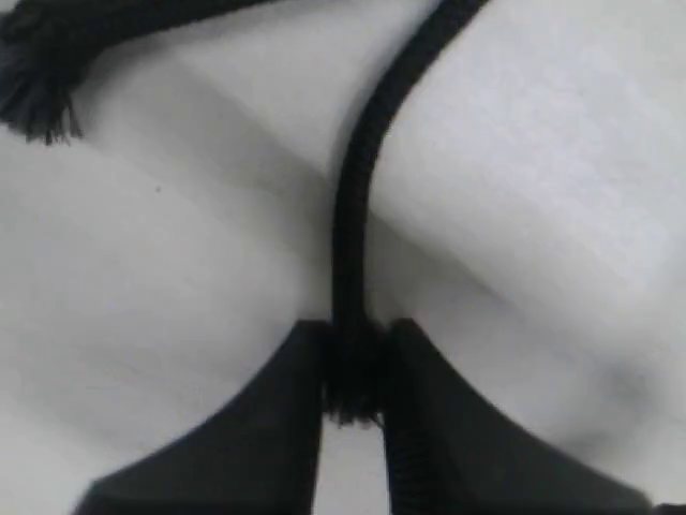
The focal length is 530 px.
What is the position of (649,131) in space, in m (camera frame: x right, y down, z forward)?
(0.061, -0.021, 0.106)

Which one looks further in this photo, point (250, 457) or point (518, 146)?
point (518, 146)

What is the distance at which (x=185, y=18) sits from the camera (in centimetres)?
9.5

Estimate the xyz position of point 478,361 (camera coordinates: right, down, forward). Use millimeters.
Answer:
(32, 29, 124)

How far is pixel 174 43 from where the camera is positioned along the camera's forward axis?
9.9 cm

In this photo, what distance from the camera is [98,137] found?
0.346 ft

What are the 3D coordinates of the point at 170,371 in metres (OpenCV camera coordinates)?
(-0.040, 0.032, 0.125)

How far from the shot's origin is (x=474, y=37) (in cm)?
9.9

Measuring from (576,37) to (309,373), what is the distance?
7.8cm

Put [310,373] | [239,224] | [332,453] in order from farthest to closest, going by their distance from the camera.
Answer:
[332,453] → [239,224] → [310,373]

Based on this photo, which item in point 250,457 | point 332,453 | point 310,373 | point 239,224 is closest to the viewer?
point 250,457

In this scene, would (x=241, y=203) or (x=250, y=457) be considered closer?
(x=250, y=457)

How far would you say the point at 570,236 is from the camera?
4.45 inches

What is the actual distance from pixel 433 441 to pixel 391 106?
0.060m

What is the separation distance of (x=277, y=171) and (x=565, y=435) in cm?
9.6

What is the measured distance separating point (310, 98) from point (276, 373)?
52 millimetres

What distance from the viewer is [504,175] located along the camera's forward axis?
0.355 ft

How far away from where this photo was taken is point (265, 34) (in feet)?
0.324

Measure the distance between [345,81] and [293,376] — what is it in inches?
2.19

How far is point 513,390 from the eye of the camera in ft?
0.416

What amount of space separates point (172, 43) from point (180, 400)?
0.266 feet

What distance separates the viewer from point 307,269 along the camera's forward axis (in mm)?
116
